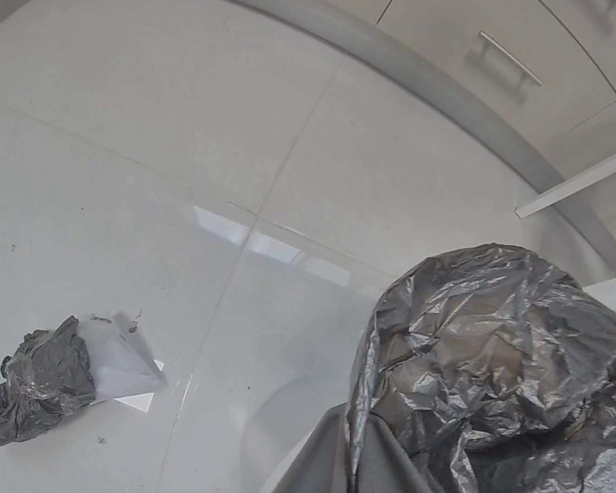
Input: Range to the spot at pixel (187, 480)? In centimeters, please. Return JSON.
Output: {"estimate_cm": 23.9}
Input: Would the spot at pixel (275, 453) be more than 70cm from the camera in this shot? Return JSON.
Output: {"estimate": false}
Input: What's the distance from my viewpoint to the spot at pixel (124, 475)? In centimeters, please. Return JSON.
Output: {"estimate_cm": 22.2}
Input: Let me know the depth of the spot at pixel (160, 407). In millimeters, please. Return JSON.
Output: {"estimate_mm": 262}
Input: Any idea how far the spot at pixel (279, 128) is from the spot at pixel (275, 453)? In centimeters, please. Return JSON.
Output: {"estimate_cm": 45.1}
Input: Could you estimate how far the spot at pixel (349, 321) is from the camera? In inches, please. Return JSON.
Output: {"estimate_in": 14.1}
